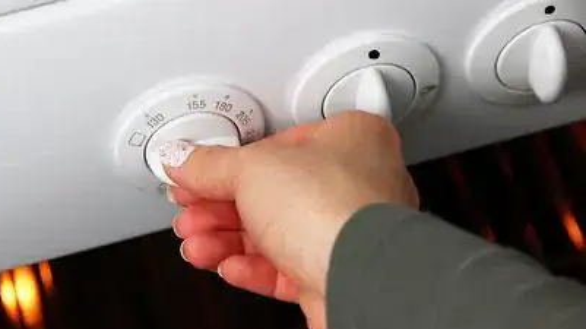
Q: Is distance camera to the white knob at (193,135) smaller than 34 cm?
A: nope
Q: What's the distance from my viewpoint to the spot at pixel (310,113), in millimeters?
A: 754 mm
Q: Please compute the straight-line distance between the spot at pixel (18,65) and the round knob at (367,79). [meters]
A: 0.164 m
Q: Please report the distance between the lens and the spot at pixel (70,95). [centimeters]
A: 69.3 cm
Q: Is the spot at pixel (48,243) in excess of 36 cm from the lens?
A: yep
